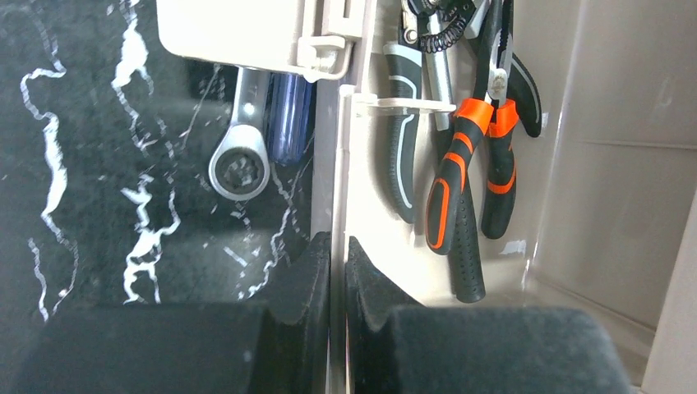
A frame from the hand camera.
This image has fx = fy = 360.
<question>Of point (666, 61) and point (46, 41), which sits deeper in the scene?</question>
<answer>point (666, 61)</answer>
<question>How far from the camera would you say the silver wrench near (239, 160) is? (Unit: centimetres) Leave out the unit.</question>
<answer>20.0</answer>
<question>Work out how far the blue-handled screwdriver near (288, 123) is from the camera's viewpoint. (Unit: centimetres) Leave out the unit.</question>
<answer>19.3</answer>
